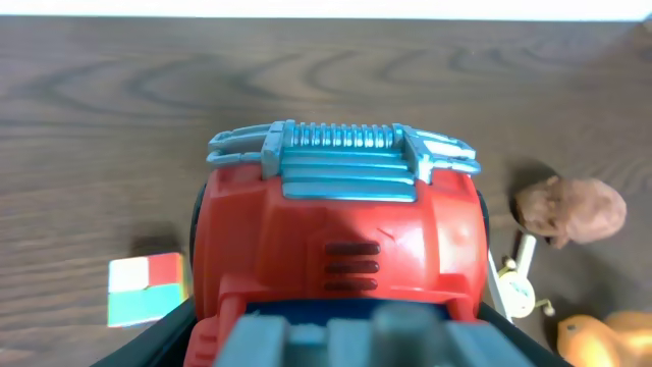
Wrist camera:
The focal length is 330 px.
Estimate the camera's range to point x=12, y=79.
13.1in.
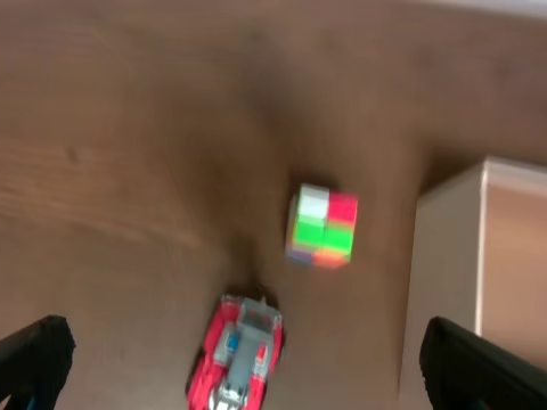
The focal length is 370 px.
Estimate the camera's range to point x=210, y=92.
15.3in.
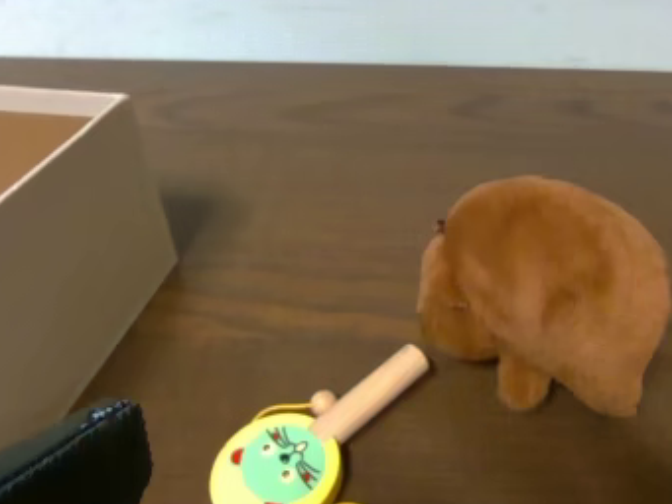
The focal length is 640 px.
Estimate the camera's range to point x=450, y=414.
10.8in.
